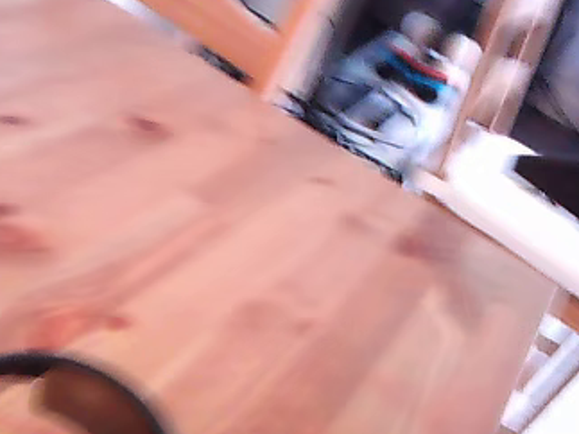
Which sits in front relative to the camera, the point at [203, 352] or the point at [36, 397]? The point at [36, 397]
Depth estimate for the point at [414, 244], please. 0.612 m
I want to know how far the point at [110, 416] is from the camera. 0.373 m
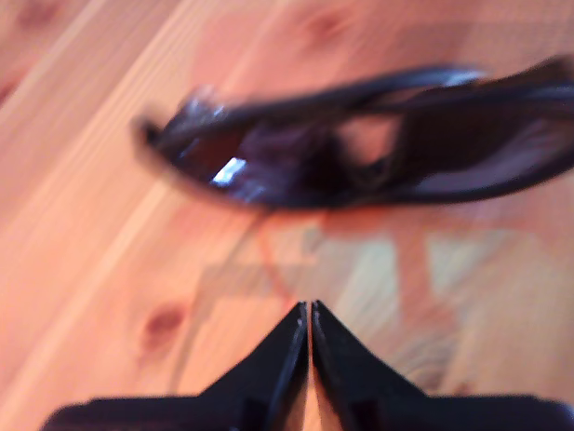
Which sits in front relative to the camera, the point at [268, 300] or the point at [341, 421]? The point at [341, 421]
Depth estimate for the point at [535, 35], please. 0.187 m
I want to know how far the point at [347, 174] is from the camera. 0.161 m
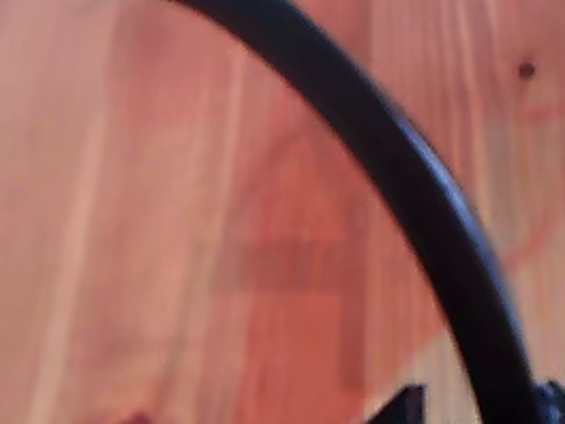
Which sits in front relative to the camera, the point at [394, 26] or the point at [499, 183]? The point at [499, 183]
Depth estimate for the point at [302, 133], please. 0.315 m
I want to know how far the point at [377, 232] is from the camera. 0.288 m
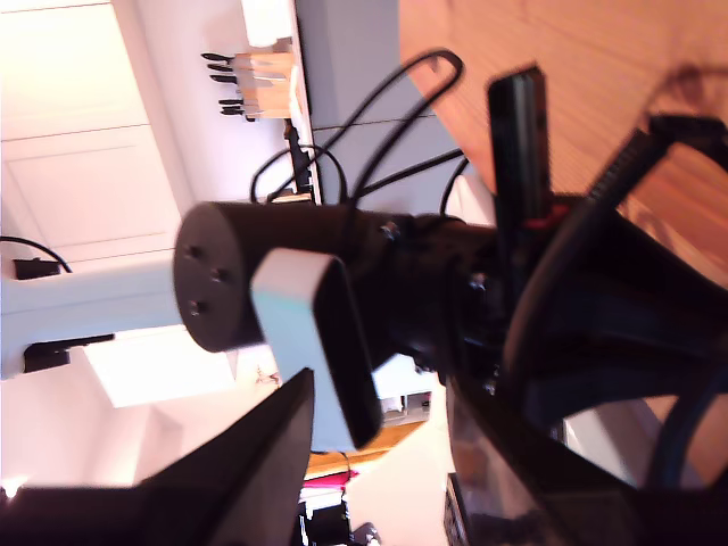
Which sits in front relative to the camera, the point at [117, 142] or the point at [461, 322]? The point at [461, 322]
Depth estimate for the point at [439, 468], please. 0.711 m
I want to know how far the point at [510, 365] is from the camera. 0.175 m
